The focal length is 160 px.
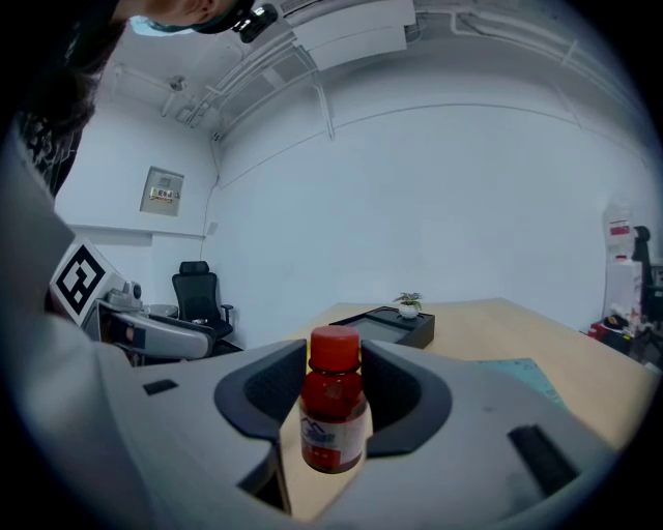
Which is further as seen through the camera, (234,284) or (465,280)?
(234,284)

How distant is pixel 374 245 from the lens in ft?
3.198

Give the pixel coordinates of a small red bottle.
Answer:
(334, 425)

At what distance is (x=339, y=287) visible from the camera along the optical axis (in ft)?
3.535

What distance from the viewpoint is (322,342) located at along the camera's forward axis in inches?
3.54

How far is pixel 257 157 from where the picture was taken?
4.820ft

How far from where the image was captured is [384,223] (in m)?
0.945

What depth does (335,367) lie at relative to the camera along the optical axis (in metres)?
0.087

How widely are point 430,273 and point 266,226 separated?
1366 millimetres

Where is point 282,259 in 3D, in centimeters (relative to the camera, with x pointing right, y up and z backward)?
(-41.9, 2.4, -129.2)

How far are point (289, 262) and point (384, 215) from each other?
0.810 meters

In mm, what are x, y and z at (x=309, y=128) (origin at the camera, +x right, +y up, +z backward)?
(-207, 1242, -1185)

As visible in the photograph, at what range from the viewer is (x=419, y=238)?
861mm

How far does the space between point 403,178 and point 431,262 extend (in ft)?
1.835

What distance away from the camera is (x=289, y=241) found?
1.256 m

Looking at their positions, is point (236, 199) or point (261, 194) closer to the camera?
point (261, 194)

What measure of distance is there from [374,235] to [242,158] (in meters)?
1.889

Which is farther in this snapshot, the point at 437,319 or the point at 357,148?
the point at 357,148
